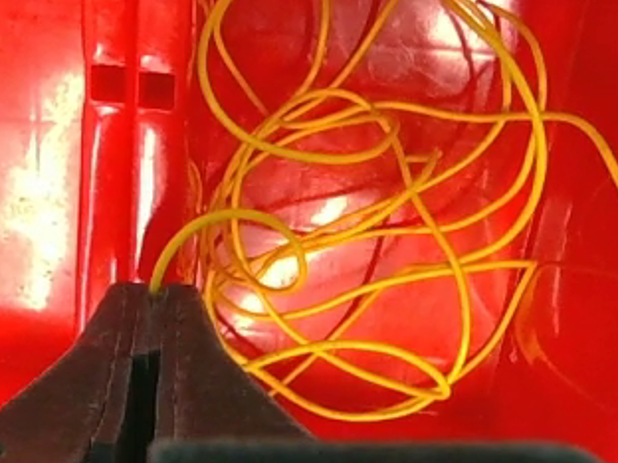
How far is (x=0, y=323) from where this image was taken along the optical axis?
24.8 centimetres

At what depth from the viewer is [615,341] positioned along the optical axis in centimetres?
18.8

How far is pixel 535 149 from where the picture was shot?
21.8 centimetres

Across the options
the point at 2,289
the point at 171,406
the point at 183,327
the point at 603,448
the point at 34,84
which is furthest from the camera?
the point at 2,289

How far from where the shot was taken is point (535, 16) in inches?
8.34

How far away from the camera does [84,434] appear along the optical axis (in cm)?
7.7

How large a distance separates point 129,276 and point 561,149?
12.3 cm

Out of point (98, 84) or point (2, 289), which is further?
point (2, 289)

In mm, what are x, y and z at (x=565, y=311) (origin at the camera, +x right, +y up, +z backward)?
(65, -20, -212)

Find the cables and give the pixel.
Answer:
[343,151]

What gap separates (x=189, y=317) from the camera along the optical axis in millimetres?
121

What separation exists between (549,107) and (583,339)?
6.2 cm

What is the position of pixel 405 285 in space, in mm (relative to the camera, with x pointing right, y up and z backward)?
(28, -16, -246)

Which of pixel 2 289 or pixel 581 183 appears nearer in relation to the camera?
pixel 581 183

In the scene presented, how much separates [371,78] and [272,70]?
1.07 inches

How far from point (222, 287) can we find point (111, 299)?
0.365 ft

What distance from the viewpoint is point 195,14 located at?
14.0 cm

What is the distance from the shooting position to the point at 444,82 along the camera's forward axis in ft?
0.716
